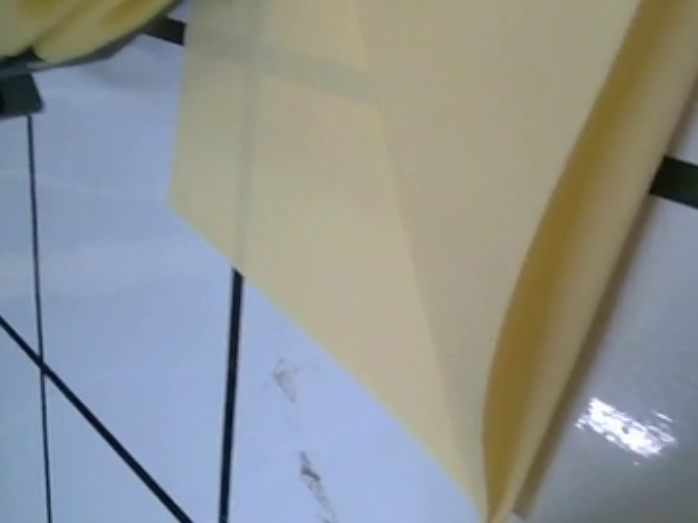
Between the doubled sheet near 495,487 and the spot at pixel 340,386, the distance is 3.5 cm.
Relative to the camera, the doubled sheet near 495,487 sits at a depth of 9.1 cm.
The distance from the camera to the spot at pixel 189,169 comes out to 14.8 cm.
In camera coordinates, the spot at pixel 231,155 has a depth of 13.6 cm.
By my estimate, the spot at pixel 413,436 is 10.7 cm from the camera.
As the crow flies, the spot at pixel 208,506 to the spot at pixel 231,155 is 7.4 cm.
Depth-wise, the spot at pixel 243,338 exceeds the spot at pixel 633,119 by 6.6 cm.
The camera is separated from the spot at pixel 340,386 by 11.9 cm.
